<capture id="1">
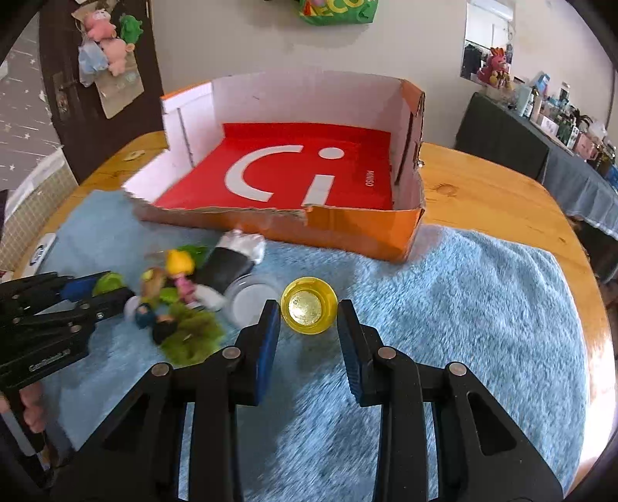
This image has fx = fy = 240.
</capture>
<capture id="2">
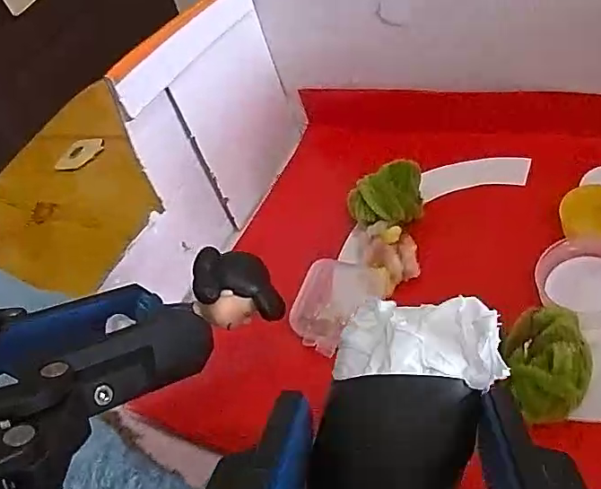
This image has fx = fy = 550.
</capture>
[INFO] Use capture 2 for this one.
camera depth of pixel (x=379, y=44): 27.1 cm
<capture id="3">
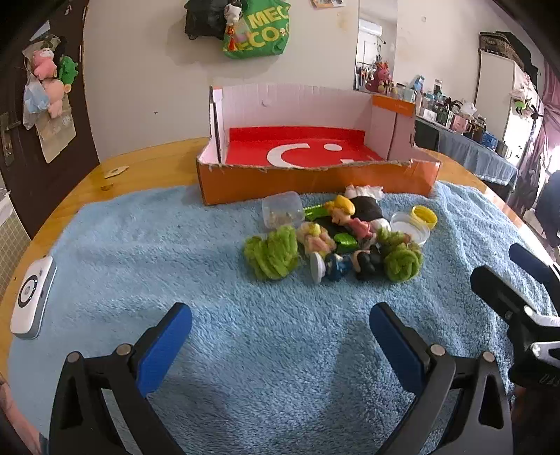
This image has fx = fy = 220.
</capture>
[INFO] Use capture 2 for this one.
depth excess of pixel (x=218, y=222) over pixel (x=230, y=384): 6.6 cm
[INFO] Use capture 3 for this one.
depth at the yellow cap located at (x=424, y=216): 18.9 cm
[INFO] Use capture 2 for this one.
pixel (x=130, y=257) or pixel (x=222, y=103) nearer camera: pixel (x=130, y=257)
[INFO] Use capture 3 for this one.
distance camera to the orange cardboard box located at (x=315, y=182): 19.1 cm
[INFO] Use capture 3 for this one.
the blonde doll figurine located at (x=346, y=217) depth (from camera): 15.6 cm
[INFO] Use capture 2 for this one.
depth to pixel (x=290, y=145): 32.5 cm
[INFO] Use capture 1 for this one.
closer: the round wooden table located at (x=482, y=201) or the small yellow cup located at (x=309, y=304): the small yellow cup
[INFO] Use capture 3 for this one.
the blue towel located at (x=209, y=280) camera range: 13.8 cm
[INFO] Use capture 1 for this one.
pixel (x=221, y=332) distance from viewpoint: 12.9 cm
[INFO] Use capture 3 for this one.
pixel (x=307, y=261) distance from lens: 15.2 cm
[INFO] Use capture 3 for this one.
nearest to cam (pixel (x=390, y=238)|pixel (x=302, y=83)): pixel (x=390, y=238)
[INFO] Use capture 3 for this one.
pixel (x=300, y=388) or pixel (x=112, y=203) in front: pixel (x=300, y=388)
